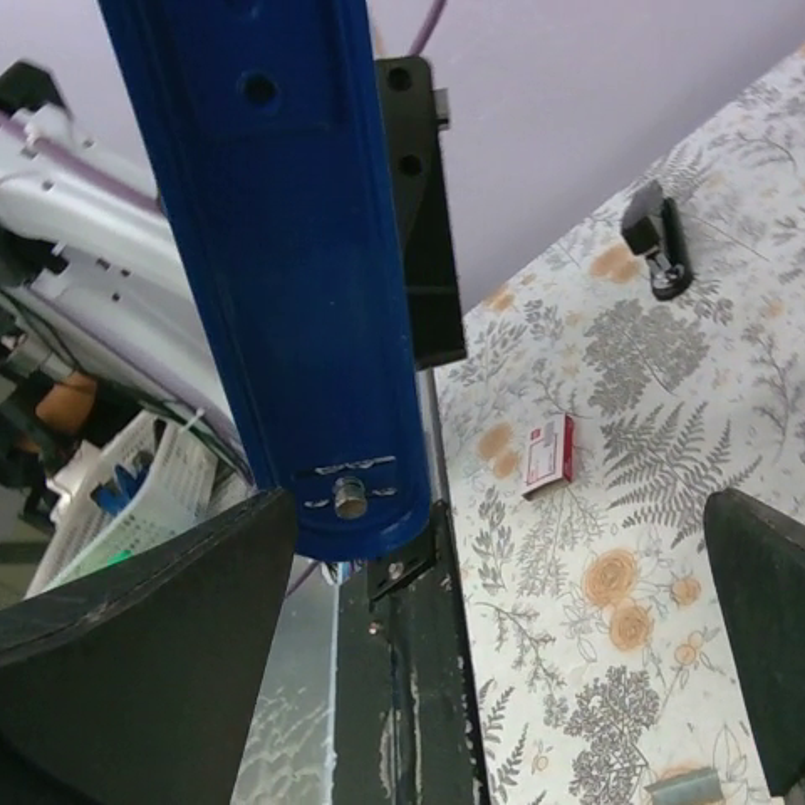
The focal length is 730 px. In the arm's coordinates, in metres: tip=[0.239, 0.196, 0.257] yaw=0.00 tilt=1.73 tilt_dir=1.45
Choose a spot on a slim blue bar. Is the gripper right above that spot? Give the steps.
Slim blue bar: pixel (247, 71)
Going straight down, the gripper lands at: (499, 499)
Error right in the picture ≈ 0.022 m (measured parallel to the ground, though from here the point appears left of the landing spot)
Error up in the picture ≈ 0.002 m
Picture right, in the arm's axes = (cos(yaw), sin(yaw)) = (cos(0.00), sin(0.00)) = (1.000, 0.000)
Picture up, in the arm's axes = (-sin(yaw), cos(yaw)) = (0.000, 1.000)
Move = error right × picture right + error up × picture up = 0.022 × (1.000, 0.000) + 0.002 × (0.000, 1.000) = (0.022, 0.002) m
Goal = tip + move = (0.239, 0.196) + (0.022, 0.002) = (0.261, 0.198) m
Distance to move = √(0.022² + 0.002²) = 0.022 m
Lined up (within 0.02 m)? 0.022 ≥ 0.02, so no
